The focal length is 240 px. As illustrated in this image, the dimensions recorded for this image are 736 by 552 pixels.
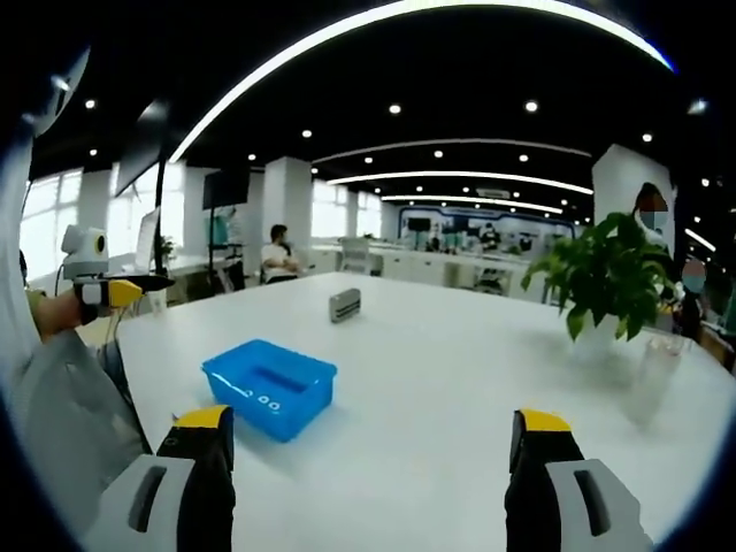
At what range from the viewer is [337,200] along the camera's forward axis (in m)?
5.33

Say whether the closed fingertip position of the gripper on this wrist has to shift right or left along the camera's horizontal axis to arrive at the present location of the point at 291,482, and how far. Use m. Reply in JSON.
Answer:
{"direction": "left", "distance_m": 0.081}

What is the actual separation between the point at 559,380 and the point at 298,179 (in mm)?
4560

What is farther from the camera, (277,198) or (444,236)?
(444,236)

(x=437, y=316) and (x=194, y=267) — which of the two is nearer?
(x=437, y=316)

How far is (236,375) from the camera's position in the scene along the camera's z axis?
32.1 cm

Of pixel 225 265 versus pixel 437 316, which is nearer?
pixel 437 316

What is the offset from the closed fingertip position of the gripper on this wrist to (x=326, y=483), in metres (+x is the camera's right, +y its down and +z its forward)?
(-0.047, 0.121, 0.054)

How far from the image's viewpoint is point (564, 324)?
0.62 metres

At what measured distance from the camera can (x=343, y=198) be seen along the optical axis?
5.32 metres

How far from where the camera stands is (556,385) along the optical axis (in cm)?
32.0

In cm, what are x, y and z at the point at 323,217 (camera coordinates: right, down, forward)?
(-110.3, -178.4, 540.4)

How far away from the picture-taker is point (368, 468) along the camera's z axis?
0.20 metres

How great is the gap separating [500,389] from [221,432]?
393 millimetres

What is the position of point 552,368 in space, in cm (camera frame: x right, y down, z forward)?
(37.0, 15.1, 37.7)

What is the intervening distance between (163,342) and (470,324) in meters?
0.79

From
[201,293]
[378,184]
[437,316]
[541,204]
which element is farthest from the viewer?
[378,184]

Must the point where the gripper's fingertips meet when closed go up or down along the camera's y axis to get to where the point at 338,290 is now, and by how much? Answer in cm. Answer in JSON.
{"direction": "up", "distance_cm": 7.7}

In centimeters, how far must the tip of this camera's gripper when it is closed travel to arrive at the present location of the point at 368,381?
25.6

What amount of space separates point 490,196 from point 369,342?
17.845 ft

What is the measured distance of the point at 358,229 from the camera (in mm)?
5510

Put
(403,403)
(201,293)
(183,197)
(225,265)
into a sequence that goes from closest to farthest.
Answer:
(403,403) < (225,265) < (201,293) < (183,197)

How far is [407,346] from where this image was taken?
498 millimetres

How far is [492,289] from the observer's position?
4106 millimetres

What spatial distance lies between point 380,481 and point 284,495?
0.09m

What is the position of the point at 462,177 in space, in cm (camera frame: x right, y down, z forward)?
(208.7, -265.2, 478.5)

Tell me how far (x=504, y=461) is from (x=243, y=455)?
0.29 meters
